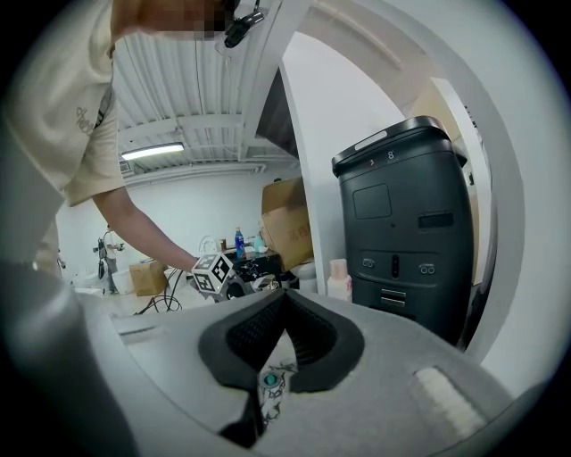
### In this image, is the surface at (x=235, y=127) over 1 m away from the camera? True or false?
True

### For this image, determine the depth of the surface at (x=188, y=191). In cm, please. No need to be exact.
Roughly 266 cm.

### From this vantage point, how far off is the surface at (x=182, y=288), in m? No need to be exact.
About 2.18 m from the camera.

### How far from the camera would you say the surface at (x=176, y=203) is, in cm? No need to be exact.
The depth is 254 cm.

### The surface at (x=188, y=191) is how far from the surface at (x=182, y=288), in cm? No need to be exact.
Around 210 cm.

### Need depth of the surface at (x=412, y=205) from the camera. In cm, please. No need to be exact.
Around 35 cm.

